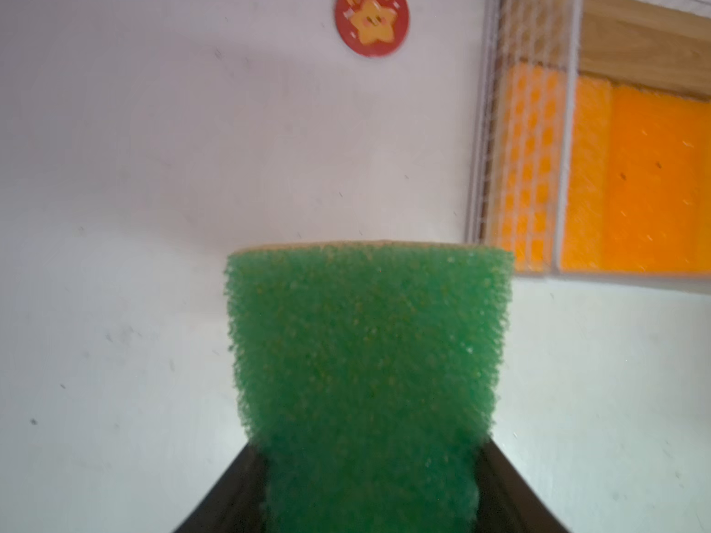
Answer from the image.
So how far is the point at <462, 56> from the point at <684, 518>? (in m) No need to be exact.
0.37 m

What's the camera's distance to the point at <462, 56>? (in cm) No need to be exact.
21 cm

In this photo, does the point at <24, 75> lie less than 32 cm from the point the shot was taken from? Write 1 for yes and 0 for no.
1

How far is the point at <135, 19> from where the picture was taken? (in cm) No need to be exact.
19 cm

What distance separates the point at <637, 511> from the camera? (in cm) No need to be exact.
23 cm

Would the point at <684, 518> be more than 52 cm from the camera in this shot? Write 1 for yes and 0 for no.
0

